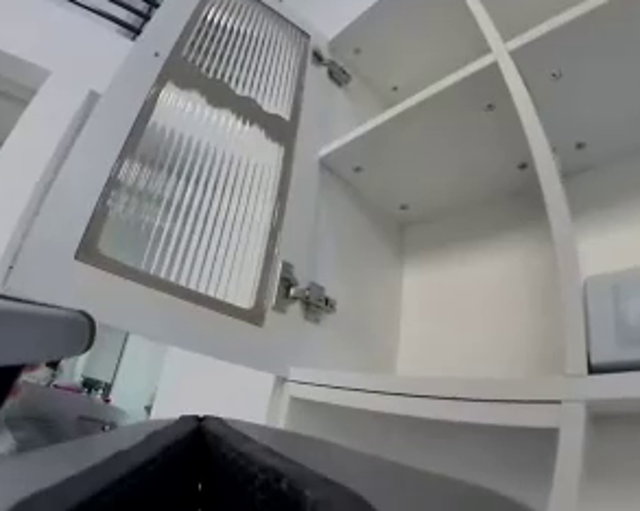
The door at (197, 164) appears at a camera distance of 34.1 cm.
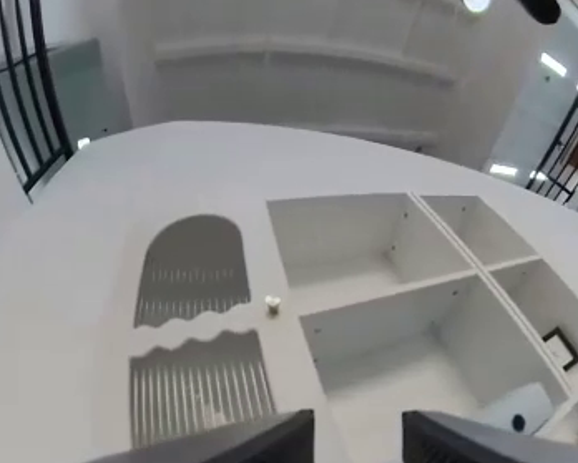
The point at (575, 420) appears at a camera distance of 26.4 cm.
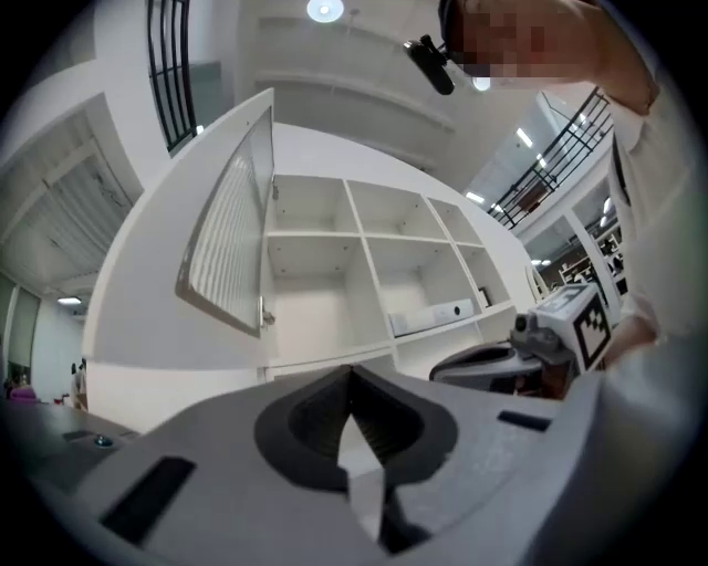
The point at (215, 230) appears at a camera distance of 13.6 cm.
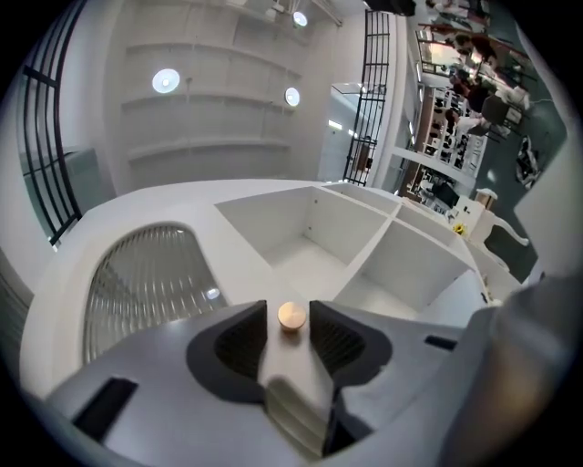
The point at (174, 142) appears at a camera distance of 264.8 cm.
